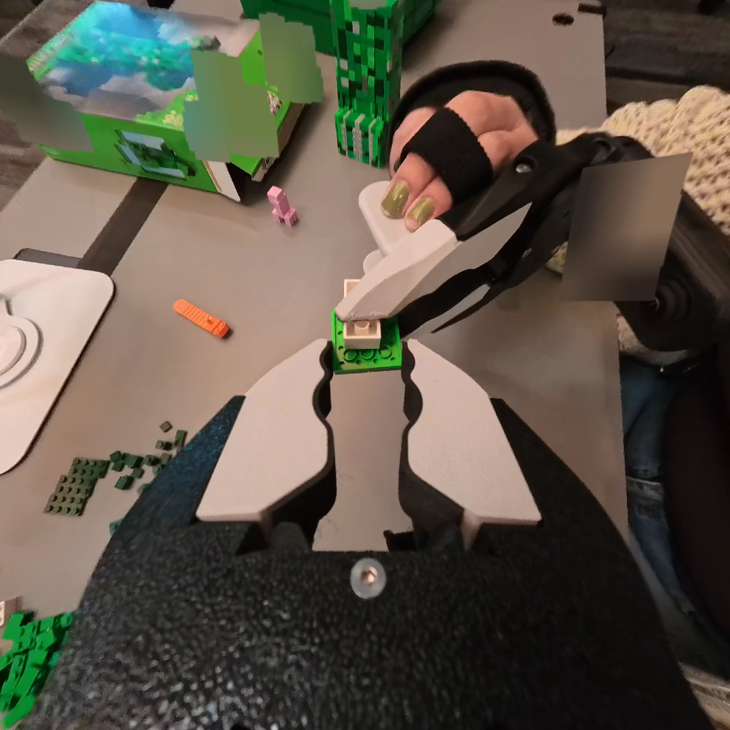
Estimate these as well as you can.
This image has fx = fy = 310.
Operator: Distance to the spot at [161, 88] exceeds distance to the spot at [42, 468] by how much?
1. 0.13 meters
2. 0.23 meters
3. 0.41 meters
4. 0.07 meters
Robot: 4. 0.07 meters
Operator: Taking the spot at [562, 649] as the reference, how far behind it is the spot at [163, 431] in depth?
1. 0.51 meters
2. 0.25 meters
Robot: 2. 0.25 meters
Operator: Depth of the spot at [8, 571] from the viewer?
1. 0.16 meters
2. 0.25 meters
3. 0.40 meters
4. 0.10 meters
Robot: 2. 0.25 meters
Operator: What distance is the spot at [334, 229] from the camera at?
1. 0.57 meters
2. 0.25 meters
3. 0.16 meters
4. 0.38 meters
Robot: 4. 0.38 meters
